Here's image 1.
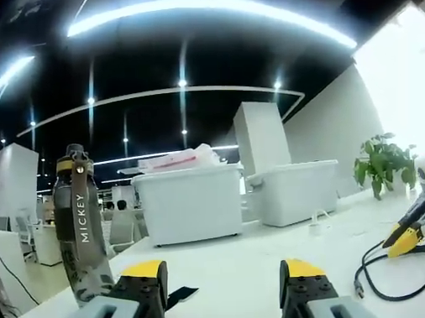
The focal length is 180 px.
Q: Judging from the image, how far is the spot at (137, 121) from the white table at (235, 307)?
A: 4.12 metres
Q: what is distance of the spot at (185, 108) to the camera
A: 3.67 metres
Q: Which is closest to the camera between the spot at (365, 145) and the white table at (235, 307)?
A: the white table at (235, 307)
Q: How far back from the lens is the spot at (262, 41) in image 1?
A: 2.07 metres
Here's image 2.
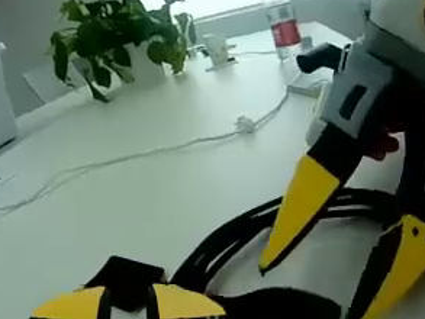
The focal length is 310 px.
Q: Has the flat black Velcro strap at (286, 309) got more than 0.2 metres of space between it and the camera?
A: no
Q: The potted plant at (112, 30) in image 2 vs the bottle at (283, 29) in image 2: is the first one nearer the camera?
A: no
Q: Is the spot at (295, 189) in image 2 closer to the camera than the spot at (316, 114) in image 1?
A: yes
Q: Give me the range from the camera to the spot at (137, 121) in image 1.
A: 3.74 metres
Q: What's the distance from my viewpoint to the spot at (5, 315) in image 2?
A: 0.15 metres
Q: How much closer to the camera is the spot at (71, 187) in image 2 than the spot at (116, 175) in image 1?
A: 5.00 metres
